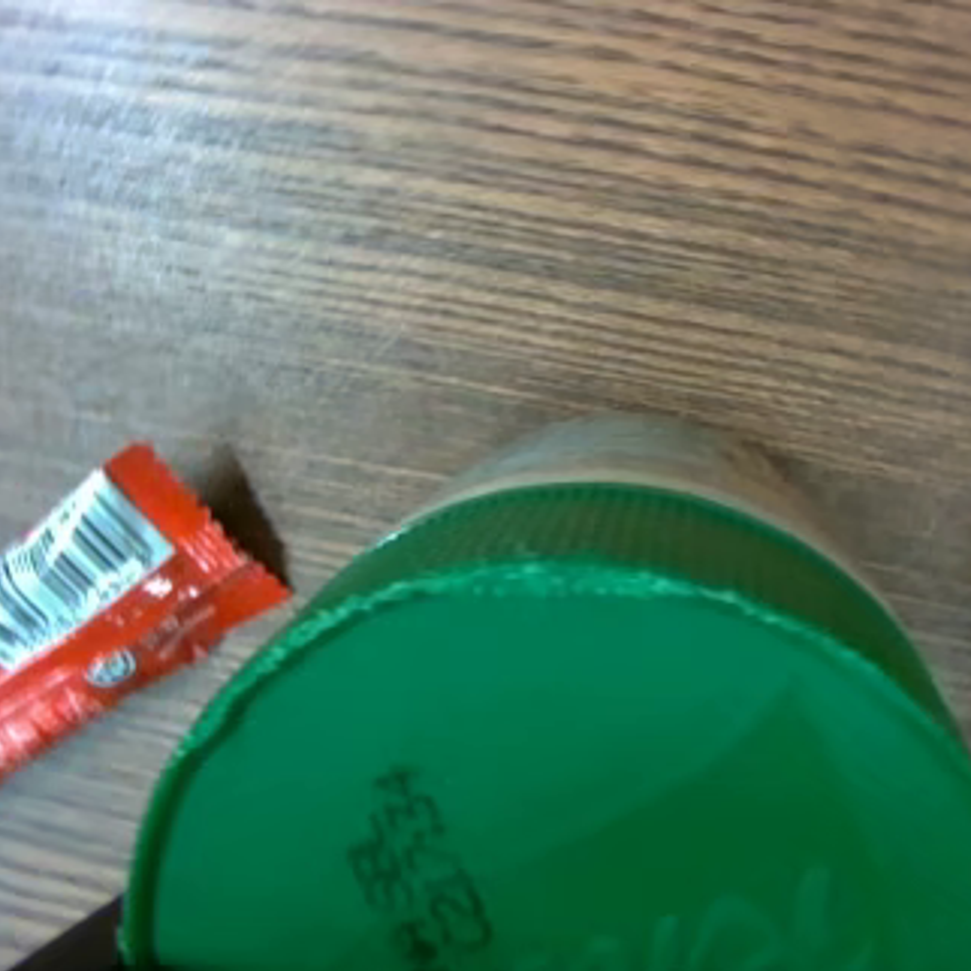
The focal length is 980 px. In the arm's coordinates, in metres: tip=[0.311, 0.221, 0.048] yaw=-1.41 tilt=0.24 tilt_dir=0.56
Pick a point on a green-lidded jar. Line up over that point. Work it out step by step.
Green-lidded jar: pixel (577, 839)
Where the gripper would land: (622, 688)
Gap right in the image: about 0.002 m
Gap up in the image: about 0.021 m (measured parallel to the ground, though from here the point appears below the landing spot)
Image right, in the arm's axes = (cos(yaw), sin(yaw)) = (cos(-1.41), sin(-1.41)) = (0.160, -0.987)
Image up, in the arm's axes = (-sin(yaw), cos(yaw)) = (0.987, 0.160)
Move = gap right * image right + gap up * image up = 0.002 * (0.160, -0.987) + 0.021 * (0.987, 0.160) = (0.021, 0.001) m
Goal = tip + move = (0.311, 0.221) + (0.021, 0.001) = (0.332, 0.222) m
Distance to move = sqrt(0.021^2 + 0.001^2) = 0.021 m
Lined up to begin with (within 0.02 m)? 0.021 >= 0.02, so no
